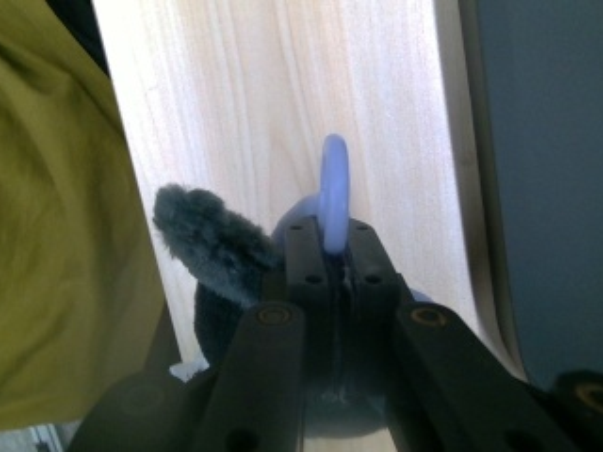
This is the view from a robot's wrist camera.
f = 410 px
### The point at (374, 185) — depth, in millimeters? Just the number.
180

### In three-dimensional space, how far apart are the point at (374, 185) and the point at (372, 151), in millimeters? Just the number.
15

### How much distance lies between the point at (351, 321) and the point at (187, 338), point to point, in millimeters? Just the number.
154

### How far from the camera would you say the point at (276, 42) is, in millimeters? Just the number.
173

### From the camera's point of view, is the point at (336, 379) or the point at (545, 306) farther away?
point at (545, 306)

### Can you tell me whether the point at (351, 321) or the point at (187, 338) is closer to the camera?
point at (351, 321)

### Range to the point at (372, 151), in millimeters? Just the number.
177

